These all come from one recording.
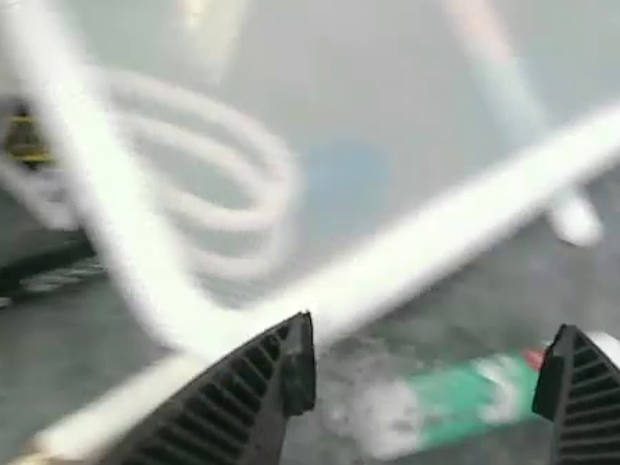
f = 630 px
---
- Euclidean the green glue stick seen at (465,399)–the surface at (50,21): 14.6 cm
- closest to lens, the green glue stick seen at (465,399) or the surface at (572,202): the green glue stick seen at (465,399)
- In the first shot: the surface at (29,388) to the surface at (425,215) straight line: 11.4 cm
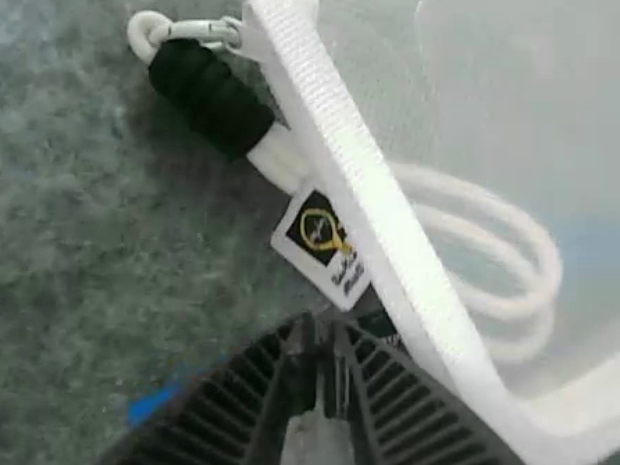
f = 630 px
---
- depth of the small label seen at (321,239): 17.0 cm
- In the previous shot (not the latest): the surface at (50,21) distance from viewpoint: 16.7 cm
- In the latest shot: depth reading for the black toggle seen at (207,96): 16.6 cm
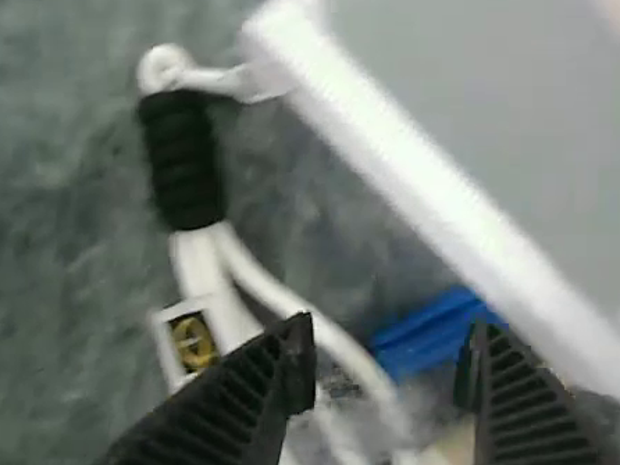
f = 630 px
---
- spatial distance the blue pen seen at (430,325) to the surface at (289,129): 6.2 cm
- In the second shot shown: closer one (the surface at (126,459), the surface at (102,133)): the surface at (126,459)
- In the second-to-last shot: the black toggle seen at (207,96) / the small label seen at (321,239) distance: 4.8 cm
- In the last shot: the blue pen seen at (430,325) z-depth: 15.7 cm
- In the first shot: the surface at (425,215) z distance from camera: 18.7 cm
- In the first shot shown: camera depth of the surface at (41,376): 15.8 cm
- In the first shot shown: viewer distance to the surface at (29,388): 15.7 cm
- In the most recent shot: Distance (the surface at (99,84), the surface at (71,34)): 1.4 cm
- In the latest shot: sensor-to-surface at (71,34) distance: 16.1 cm
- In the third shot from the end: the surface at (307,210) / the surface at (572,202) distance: 9.0 cm
